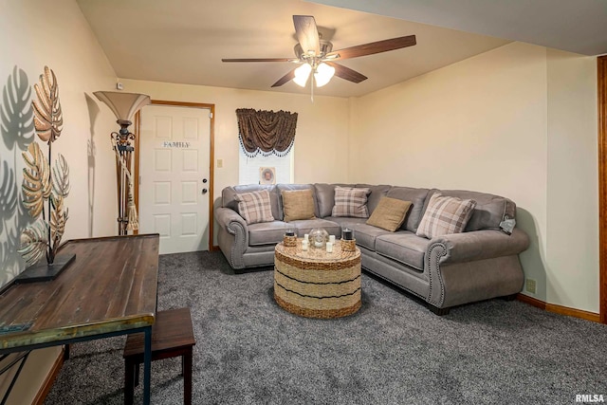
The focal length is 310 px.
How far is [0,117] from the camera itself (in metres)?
1.22

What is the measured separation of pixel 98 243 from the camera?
1.95m

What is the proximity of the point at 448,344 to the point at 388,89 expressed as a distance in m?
3.47

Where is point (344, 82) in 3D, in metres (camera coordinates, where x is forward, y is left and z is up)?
(4.12, -0.55, 1.62)

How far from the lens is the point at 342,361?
185 centimetres

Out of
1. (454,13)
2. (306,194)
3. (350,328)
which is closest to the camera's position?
(454,13)

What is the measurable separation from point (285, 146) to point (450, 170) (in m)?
2.35

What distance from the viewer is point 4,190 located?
1.25 m

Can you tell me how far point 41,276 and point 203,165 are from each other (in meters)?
3.31

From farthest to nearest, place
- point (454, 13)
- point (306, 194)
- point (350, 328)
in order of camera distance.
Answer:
point (306, 194)
point (350, 328)
point (454, 13)

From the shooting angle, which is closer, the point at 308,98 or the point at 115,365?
the point at 115,365

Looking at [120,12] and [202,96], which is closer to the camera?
[120,12]

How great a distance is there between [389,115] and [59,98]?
375 centimetres

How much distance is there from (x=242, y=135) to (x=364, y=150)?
1935mm

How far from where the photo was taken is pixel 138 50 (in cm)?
307

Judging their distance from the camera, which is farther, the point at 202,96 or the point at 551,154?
the point at 202,96

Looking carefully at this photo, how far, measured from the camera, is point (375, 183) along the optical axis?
471 cm

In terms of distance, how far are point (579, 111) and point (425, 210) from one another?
151 centimetres

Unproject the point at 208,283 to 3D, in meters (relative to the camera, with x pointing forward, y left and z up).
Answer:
(3.18, 0.99, -0.84)

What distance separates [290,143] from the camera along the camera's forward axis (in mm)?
4758

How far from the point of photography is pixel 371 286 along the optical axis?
3.09 metres

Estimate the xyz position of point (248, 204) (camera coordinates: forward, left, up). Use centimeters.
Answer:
(389, 70, -2)

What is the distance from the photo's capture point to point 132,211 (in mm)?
2857
